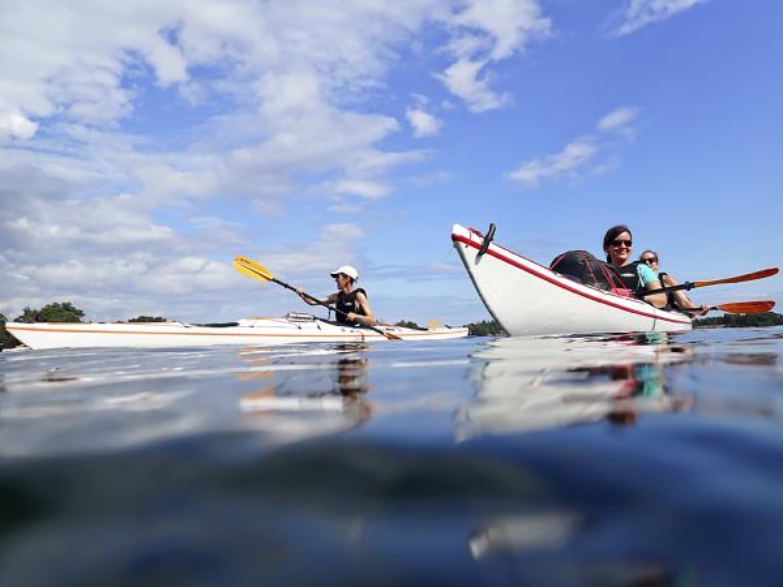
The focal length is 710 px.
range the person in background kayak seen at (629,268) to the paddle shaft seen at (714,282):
0.61 m
